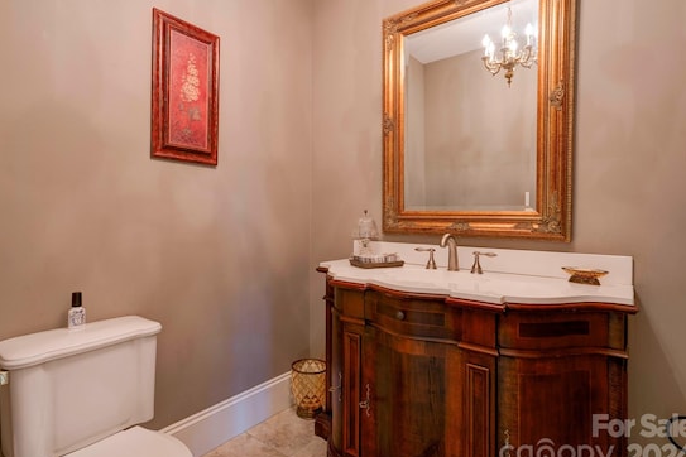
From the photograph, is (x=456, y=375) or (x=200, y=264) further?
(x=200, y=264)

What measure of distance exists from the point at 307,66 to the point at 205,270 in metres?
1.48

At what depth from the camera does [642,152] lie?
150 cm

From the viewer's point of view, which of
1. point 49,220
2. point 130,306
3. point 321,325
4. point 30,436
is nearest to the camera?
point 30,436

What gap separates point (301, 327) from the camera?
2.46 m

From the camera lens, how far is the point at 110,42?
1.47 meters

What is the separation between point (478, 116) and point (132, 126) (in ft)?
5.24

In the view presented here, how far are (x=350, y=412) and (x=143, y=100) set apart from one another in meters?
1.62

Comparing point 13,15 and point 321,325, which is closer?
point 13,15

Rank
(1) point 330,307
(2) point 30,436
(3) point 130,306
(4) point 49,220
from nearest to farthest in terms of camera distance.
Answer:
(2) point 30,436, (4) point 49,220, (3) point 130,306, (1) point 330,307

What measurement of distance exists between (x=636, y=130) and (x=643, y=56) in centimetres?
28

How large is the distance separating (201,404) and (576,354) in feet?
5.37

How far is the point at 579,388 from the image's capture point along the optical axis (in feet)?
4.10

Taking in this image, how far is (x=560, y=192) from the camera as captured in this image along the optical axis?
1.64 metres

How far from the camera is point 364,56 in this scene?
7.30 ft

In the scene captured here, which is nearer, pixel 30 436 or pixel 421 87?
pixel 30 436

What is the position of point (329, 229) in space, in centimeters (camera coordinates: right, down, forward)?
(-10, 0, 241)

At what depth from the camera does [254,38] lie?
6.84 ft

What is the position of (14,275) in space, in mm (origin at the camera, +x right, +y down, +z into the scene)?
(-1145, 165, 1241)

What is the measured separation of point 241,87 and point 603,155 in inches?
68.0

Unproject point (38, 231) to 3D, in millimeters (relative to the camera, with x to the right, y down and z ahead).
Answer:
(-1106, 12, 1295)

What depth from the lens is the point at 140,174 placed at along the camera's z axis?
160 cm

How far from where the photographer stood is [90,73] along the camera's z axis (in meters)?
1.41
